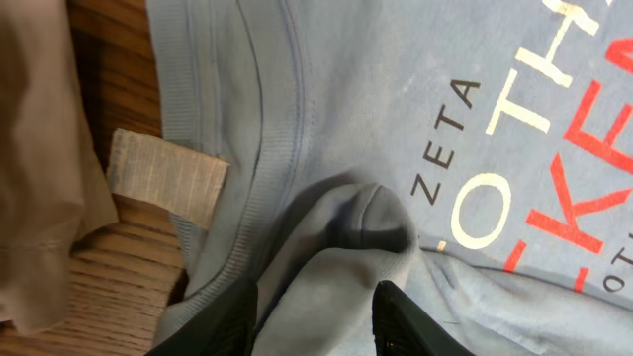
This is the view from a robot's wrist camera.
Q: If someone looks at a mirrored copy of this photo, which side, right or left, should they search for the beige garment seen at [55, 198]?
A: Right.
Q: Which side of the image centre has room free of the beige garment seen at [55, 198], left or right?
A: Right.
